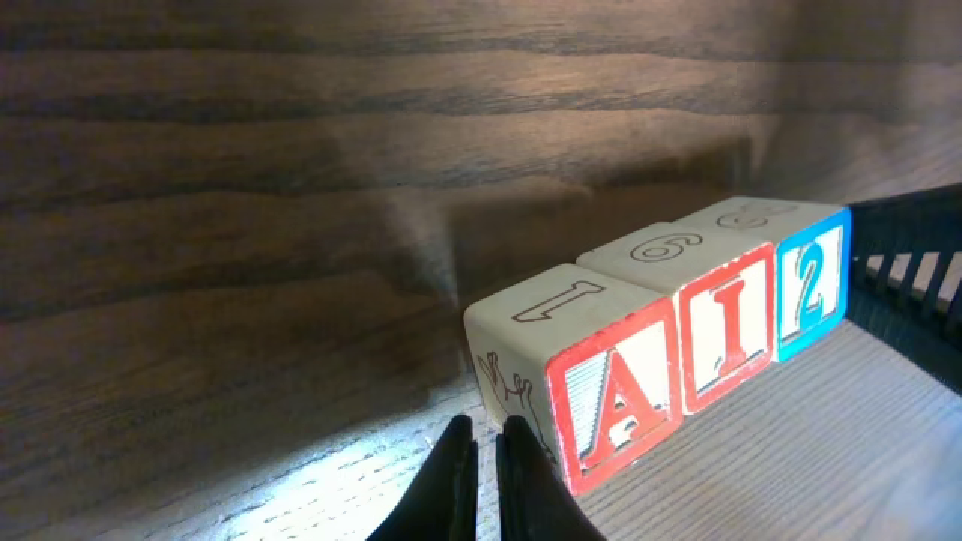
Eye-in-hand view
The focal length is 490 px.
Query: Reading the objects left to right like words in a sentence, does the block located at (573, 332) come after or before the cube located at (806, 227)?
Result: Before.
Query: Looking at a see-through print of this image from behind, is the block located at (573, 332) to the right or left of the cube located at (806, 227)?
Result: Right.
